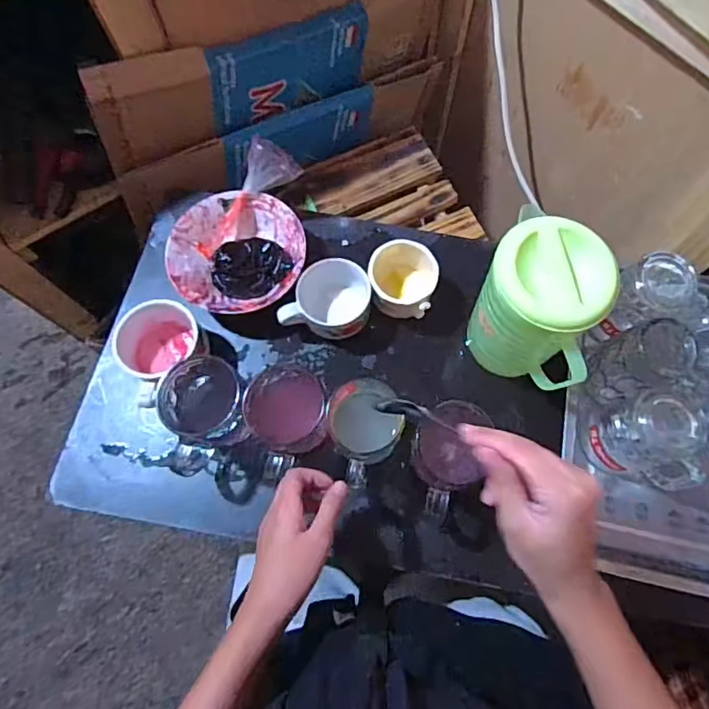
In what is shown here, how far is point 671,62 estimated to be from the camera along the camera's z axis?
57.4 centimetres

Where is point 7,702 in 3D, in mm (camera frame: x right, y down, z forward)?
(-680, 678, 1242)

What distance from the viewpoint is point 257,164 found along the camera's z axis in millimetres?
613

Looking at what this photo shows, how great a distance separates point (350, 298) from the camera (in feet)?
2.185

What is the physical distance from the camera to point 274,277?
64.4 centimetres

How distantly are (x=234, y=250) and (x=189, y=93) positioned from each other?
20.6cm

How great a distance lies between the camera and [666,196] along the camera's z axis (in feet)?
2.298

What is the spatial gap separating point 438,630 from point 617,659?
0.531 ft

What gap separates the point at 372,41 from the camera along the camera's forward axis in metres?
0.778

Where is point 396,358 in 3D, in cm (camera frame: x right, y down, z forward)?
(5.4, 0.1, 65.3)

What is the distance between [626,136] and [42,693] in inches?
58.63

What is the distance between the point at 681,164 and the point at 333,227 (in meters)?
0.464

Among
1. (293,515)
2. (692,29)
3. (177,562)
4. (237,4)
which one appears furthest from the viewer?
(177,562)

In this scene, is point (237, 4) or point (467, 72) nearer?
point (237, 4)

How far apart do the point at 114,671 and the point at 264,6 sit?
1281mm

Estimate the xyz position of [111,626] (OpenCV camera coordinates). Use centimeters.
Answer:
(-49.7, 55.3, 126.3)

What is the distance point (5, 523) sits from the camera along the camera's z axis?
1.326 m

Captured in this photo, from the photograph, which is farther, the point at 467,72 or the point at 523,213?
the point at 467,72

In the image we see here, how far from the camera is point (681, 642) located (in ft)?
3.393

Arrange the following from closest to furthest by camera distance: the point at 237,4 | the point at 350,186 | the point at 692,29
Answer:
1. the point at 692,29
2. the point at 237,4
3. the point at 350,186

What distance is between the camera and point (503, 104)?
2.561 ft

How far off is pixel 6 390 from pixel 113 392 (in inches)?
35.38

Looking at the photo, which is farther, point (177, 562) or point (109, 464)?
point (177, 562)
